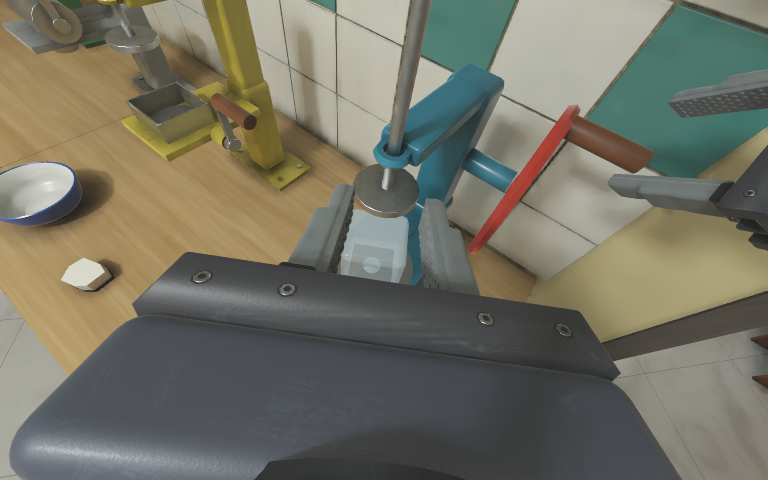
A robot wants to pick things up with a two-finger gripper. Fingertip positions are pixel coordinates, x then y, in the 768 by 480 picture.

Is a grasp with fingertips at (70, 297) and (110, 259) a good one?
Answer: Yes

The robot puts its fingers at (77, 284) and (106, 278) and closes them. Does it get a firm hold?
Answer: No

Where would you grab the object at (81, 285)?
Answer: [[72, 293], [109, 262]]

